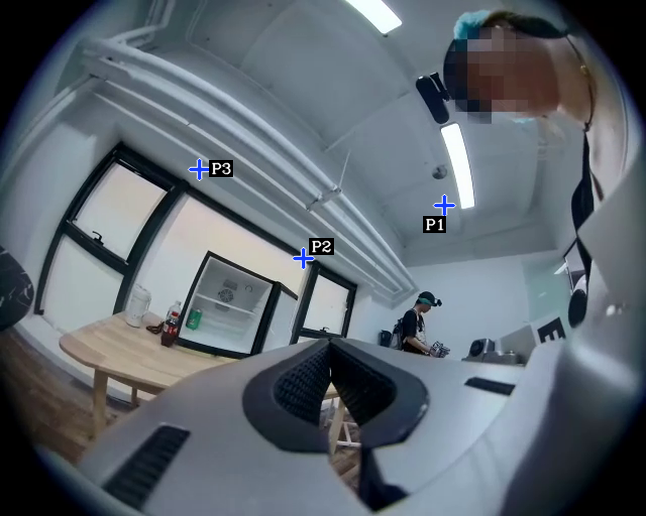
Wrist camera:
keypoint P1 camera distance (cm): 219
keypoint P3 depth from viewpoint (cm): 88
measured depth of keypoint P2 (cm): 184
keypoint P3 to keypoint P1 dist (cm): 335
